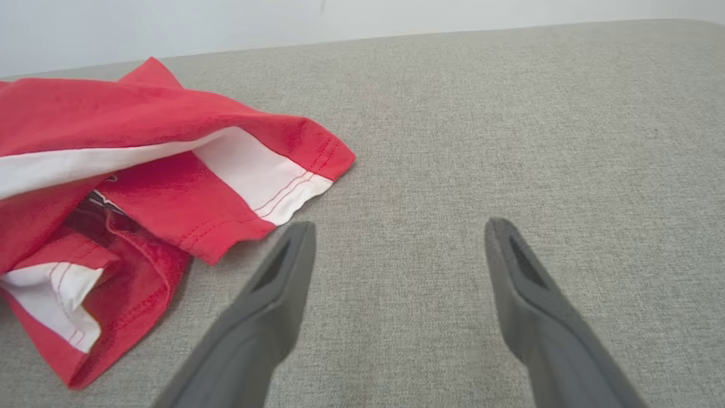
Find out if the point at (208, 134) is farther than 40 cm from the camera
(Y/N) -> N
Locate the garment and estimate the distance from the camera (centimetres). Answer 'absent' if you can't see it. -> (32, 180), 19.3 cm
